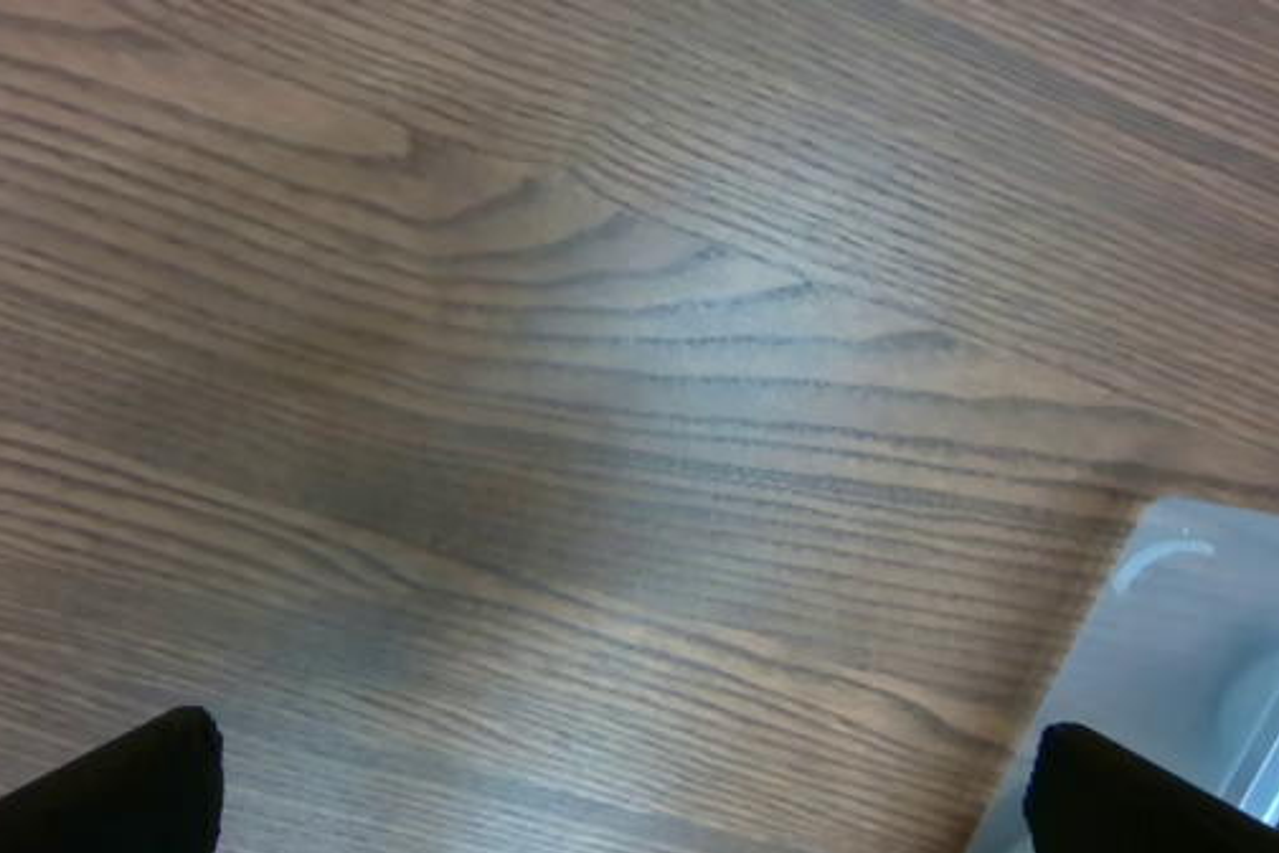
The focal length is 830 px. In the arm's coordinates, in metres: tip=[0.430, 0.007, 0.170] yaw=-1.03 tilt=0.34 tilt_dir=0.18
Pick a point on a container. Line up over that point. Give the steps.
Container: pixel (1257, 605)
Spot straight below the gripper: (562, 486)
Error right in the picture ≈ 0.258 m
Error up in the picture ≈ -0.046 m
Picture right, in the arm's axes = (cos(yaw), sin(yaw)) = (cos(-1.03), sin(-1.03)) = (0.515, -0.857)
Picture up, in the arm's axes = (-sin(yaw), cos(yaw)) = (0.857, 0.515)
Move = error right * picture right + error up * picture up = 0.258 * (0.515, -0.857) + (-0.046) * (0.857, 0.515) = (0.093, -0.245) m
Goal = tip + move = (0.430, 0.007) + (0.093, -0.245) = (0.523, -0.238) m
Length of the move = sqrt(0.093^2 + (-0.245)^2) = 0.262 m
Lined up already (within 0.02 m)? 0.262 >= 0.02, so no
